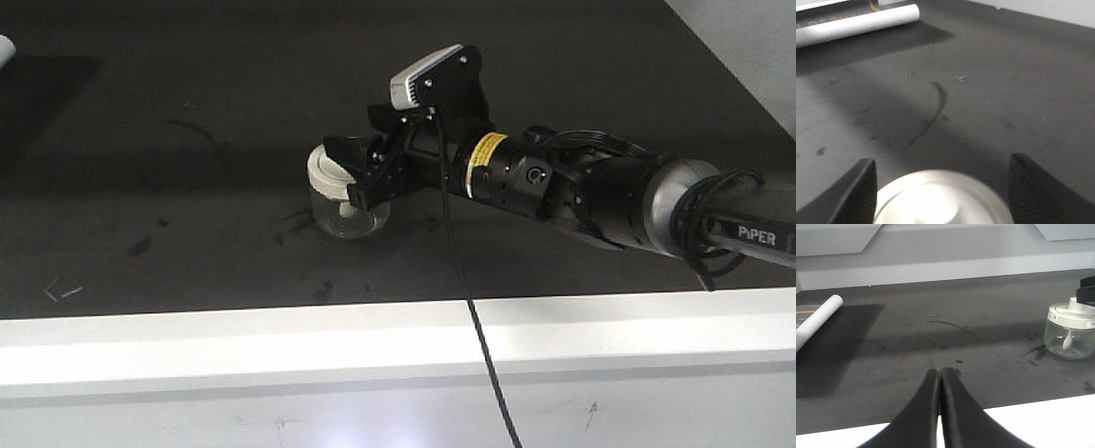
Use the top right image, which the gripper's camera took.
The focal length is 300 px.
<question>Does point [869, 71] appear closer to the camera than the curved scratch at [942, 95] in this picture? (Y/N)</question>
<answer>N</answer>
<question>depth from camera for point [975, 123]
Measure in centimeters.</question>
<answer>36</answer>
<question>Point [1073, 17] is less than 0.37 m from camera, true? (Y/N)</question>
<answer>N</answer>
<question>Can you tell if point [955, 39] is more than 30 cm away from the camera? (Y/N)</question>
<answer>Y</answer>
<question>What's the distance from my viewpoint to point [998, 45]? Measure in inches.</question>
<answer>23</answer>
